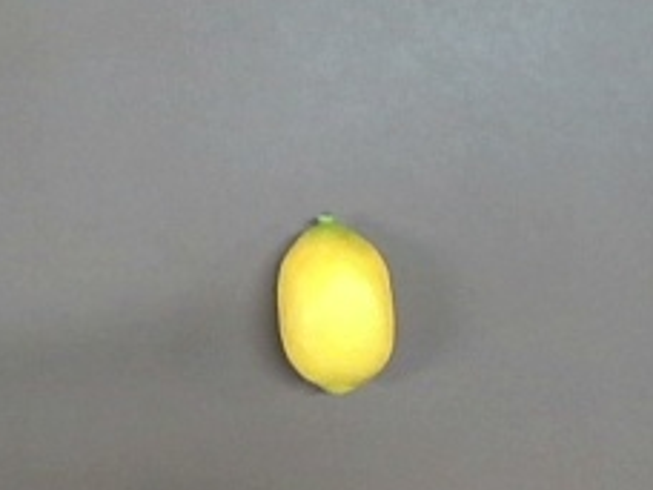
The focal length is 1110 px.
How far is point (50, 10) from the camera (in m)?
0.58
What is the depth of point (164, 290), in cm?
61.5
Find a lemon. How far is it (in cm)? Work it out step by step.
Position in the image: (333, 270)
Endpoints: (336, 219), (336, 394)
Size in the image = 394 − 219 = 175 px
Actual size ≈ 9.1 cm
Distance from the camera = focal length × actual size ÷ size in the image = 1110 × 9.1 ÷ 175 = 57.7 cm
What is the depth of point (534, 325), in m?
0.62
